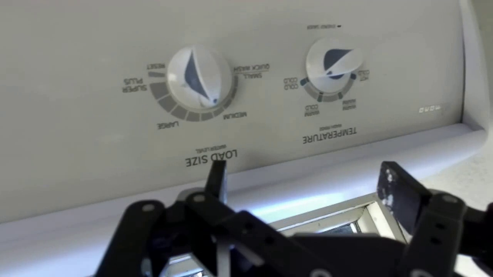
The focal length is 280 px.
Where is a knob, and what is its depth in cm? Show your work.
Location: (199, 70)
Endpoints: (169, 63), (229, 92)
Size in pixels = sqrt((229 - 169)^2 + (92 - 63)^2) = 67 px
True size: about 4.0 cm
Distance = focal length * true size / size in pixels = 280 * 4.0 / 67 = 16.7 cm
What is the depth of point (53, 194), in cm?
15.6
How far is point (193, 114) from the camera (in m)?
0.179
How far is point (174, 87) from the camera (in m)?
0.169
